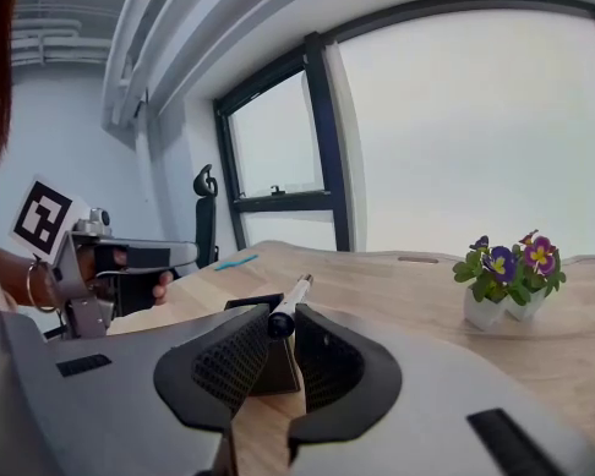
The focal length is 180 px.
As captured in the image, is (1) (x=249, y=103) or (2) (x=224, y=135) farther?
(2) (x=224, y=135)

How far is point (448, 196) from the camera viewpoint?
675 millimetres

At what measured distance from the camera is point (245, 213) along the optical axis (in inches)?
55.84

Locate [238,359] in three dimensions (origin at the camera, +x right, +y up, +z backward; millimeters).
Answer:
(-27, -59, -78)

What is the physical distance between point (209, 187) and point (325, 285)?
2.579ft

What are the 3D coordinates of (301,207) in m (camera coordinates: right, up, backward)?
(0.027, 0.178, -1.069)

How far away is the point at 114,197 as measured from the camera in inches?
50.15

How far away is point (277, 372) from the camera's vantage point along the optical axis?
20.6 cm

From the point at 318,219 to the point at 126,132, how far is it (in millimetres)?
2092

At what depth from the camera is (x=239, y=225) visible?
4.814 feet

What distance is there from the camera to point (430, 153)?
2.159 ft

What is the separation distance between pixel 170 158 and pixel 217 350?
1.824 metres

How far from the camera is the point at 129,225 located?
141.9 centimetres

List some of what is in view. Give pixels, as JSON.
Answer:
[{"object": "marker", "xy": [290, 299]}, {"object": "holder", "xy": [250, 304]}]

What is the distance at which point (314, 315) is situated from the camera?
0.096m

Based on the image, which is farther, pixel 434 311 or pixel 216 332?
pixel 434 311

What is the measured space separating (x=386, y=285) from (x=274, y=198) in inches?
35.73

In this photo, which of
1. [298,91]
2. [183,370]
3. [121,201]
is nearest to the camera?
[183,370]
